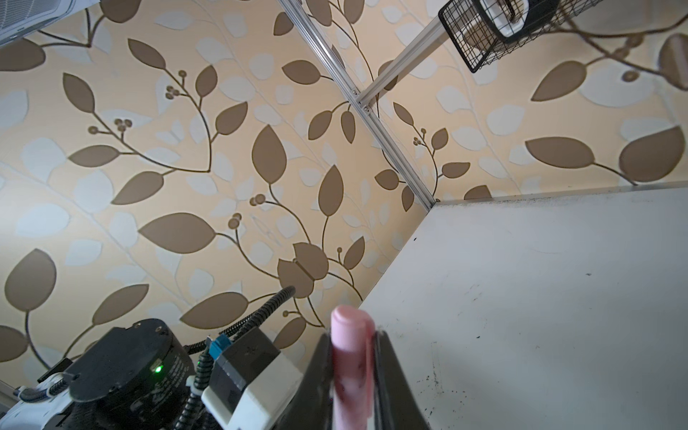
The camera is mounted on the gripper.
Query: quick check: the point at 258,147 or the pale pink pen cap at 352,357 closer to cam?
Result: pale pink pen cap at 352,357
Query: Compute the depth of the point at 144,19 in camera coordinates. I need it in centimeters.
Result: 58.2
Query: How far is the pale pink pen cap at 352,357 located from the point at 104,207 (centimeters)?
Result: 72.5
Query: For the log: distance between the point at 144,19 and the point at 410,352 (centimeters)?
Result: 93.8
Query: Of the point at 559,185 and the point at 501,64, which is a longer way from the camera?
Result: point at 559,185
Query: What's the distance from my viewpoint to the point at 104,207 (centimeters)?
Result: 54.2
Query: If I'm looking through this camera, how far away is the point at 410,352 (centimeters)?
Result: 48.3
